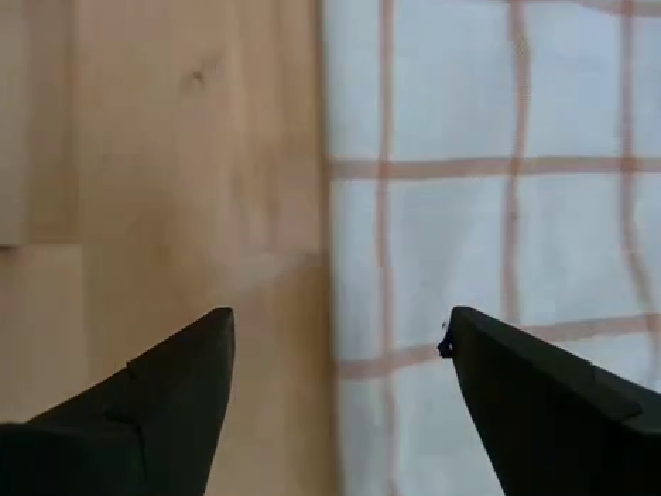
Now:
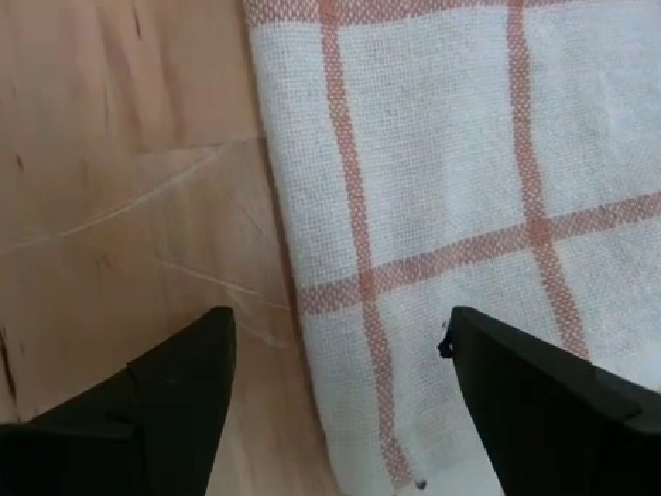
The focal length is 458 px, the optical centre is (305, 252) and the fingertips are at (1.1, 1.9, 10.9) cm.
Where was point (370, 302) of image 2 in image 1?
[387, 374]
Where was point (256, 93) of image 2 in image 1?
[326, 225]
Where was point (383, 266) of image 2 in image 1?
[400, 350]
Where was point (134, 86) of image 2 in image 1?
[247, 210]
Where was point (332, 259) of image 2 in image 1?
[364, 342]
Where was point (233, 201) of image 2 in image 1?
[301, 294]
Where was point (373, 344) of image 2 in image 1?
[387, 405]
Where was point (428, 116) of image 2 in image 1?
[441, 249]
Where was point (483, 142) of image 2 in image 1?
[477, 268]
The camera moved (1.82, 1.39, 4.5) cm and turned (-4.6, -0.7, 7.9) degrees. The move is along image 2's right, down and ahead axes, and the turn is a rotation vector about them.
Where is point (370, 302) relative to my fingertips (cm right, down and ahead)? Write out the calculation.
Same point in image 1: (387, 374)
Lens distortion: small
Corrected for the turn = (387, 374) rotated by (4.6, 0.7, -7.9) degrees = (405, 323)
Disparity in x = 405 − 370 = 35 px
Pixels from centre = 405 − 305 = 100 px
Depth = (focal length × move right − pixels from centre × move ahead) ÷ disparity = (458 × 1.82 − 100 × 4.5) ÷ 35 = (833.56 − 450) ÷ 35 = 383.56 ÷ 35 = 11.0 cm
Right of the camera = (x − centre x) × depth ÷ focal length = (370 − 305) × 11.0 ÷ 458 = 1.6 cm
Down from the camera = (y − centre y) × depth ÷ focal length = (302 − 252) × 11.0 ÷ 458 = 1.2 cm
Offset = (right, down, depth) − fingertips = (1.6, 1.2, 11.0) − (1.1, 1.9, 10.9) = (0.5, -0.7, 0.1) cm
If I closed now, would that point be between the fingertips? yes
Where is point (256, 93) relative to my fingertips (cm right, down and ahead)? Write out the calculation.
Same point in image 1: (326, 225)
Lens distortion: small
Corrected for the turn = (326, 225) rotated by (4.6, 0.7, -7.9) degrees = (325, 185)
Disparity in y = 185 − 93 = 92 px
Pixels from centre = 185 − 252 = -67 px
Depth = (focal length × move down − pixels from centre × move ahead) ÷ disparity = (458 × 1.39 − (-67) × 4.5) ÷ 92 = (636.62 − (-301.5)) ÷ 92 = 938.12 ÷ 92 = 10.2 cm
Right of the camera = (x − centre x) × depth ÷ focal length = (256 − 305) × 10.2 ÷ 458 = -1.1 cm
Down from the camera = (y − centre y) × depth ÷ focal length = (93 − 252) × 10.2 ÷ 458 = -3.5 cm
Offset = (right, down, depth) − fingertips = (-1.1, -3.5, 10.2) − (1.1, 1.9, 10.9) = (-2.2, -5.4, -0.7) cm
If I closed now, would that point be between the fingertips? no
